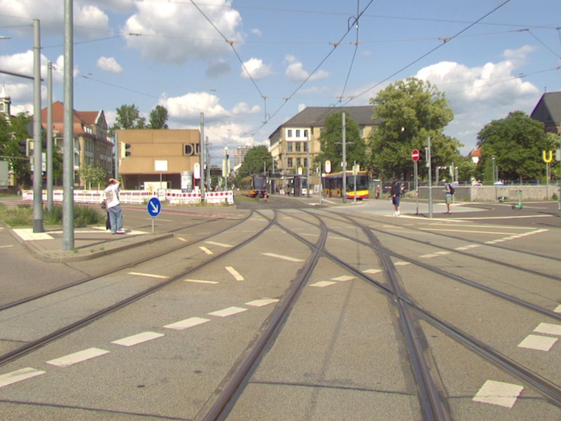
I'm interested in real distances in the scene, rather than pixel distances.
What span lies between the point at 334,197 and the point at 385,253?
47879mm

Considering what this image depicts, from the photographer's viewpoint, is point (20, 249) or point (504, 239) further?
point (504, 239)

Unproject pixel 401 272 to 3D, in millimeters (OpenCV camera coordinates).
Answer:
(2121, 1058, 10074)

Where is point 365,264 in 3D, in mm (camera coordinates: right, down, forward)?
(1685, 1031, 11318)

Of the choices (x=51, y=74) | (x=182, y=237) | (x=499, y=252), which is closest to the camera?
(x=499, y=252)

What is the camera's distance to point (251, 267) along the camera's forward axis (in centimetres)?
1051

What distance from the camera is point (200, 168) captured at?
1922 inches

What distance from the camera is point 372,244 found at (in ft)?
50.1

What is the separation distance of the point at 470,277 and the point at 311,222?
16.6 meters

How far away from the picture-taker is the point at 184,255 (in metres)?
12.7

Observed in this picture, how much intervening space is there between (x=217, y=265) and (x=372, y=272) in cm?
299

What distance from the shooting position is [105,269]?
34.4 feet

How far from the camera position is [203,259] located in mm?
12090

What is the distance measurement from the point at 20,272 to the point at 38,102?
10236 millimetres

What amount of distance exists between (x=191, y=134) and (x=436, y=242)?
46953 mm

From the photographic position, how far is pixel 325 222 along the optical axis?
2605cm

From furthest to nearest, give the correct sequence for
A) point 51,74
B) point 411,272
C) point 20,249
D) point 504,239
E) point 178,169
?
point 178,169
point 51,74
point 504,239
point 20,249
point 411,272

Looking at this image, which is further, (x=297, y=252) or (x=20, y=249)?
(x=20, y=249)

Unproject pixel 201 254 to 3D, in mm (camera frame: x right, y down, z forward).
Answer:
(-1875, 994, 13020)

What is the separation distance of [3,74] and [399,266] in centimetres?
1462

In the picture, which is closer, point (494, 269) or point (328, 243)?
point (494, 269)

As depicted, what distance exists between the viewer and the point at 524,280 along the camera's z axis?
9263mm

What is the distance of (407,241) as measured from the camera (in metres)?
16.3
